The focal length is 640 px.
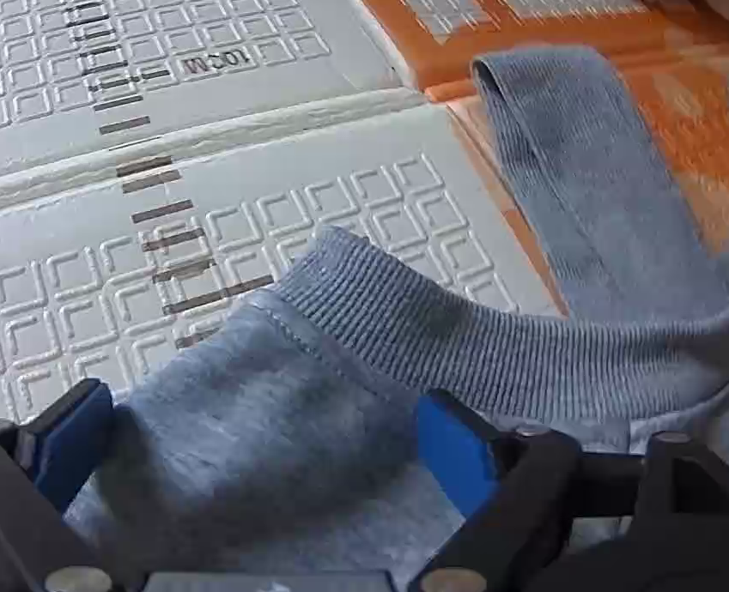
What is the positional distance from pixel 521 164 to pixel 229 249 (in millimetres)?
113

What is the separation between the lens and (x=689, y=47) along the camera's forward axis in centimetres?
35.6

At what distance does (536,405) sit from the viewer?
0.578ft

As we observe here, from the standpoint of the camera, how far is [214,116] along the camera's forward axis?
0.234m

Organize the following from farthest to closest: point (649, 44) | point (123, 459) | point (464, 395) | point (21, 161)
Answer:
1. point (649, 44)
2. point (21, 161)
3. point (464, 395)
4. point (123, 459)

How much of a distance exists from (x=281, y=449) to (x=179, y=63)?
0.170 metres

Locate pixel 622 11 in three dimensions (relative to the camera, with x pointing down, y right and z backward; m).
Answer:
(-0.171, 0.168, -0.354)

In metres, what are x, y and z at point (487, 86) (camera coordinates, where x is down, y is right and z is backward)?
(-0.082, 0.050, -0.243)

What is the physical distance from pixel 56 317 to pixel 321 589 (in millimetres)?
146

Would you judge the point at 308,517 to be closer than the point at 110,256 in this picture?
Yes

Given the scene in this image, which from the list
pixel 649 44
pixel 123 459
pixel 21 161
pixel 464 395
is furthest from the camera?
pixel 649 44

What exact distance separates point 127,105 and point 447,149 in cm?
12.5

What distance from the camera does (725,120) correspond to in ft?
1.017

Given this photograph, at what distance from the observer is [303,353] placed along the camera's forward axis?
163mm

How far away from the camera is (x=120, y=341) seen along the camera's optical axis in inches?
6.96

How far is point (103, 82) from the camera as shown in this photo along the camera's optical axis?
229 mm

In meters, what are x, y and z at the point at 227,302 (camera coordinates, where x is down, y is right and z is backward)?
(0.002, -0.040, -0.188)

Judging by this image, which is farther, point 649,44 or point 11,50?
point 649,44

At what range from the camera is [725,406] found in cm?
19.5

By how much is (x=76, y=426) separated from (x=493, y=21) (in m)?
0.283

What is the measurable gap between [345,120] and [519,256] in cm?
8.4

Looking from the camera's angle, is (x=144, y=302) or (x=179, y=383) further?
(x=144, y=302)

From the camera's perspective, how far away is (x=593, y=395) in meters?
0.183
